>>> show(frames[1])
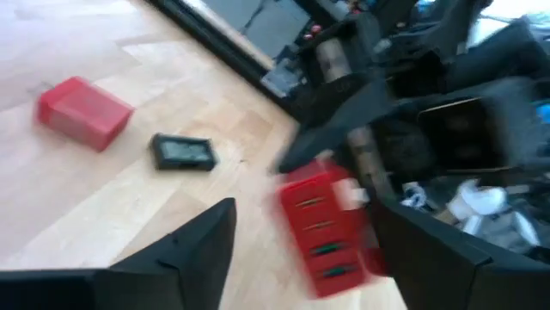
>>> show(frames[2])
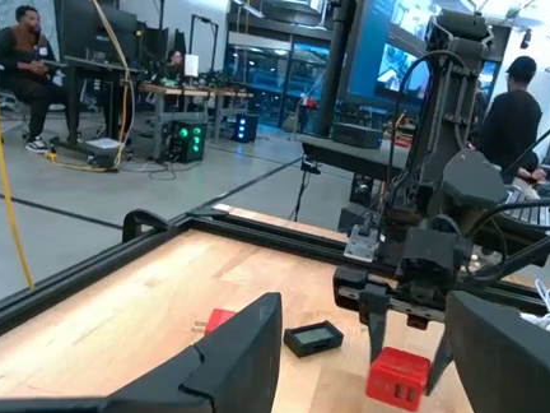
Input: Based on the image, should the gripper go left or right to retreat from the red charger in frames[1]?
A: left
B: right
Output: B
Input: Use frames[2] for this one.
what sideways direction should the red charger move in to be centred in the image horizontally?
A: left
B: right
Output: A
